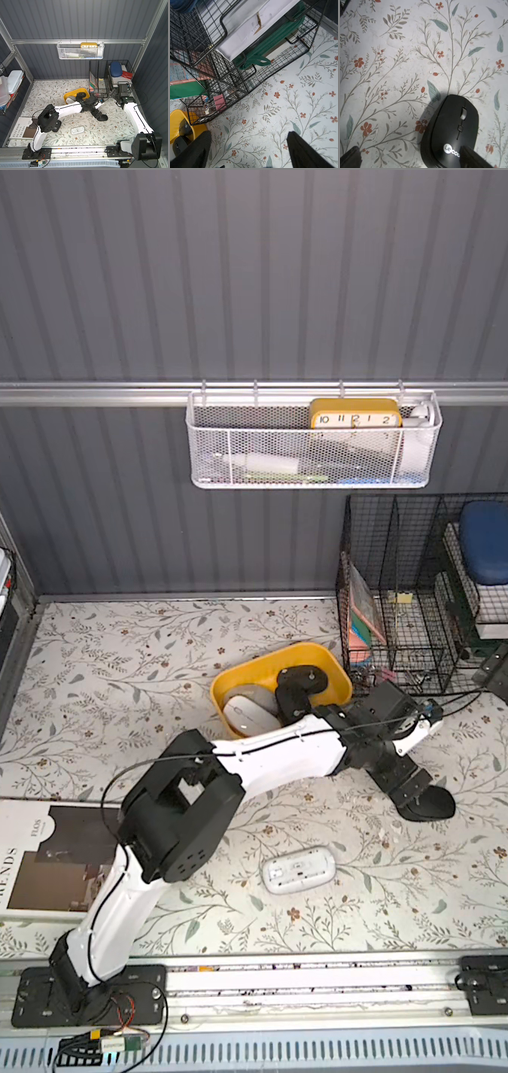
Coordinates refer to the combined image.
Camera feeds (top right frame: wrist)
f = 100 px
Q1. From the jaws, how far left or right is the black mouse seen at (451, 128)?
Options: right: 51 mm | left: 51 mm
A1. right: 51 mm

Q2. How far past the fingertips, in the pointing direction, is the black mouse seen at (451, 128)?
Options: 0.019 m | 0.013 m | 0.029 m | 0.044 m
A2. 0.029 m

